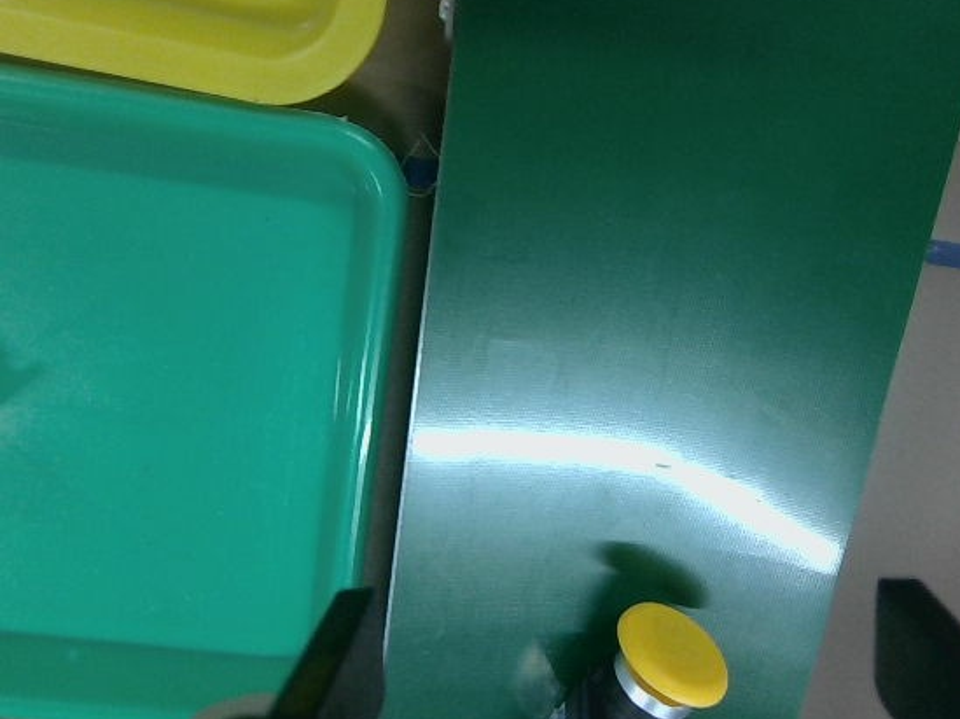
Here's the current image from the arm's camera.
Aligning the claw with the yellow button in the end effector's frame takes 2.4 centimeters right and 6.3 centimeters down.
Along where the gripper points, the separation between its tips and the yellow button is 8.7 centimeters.
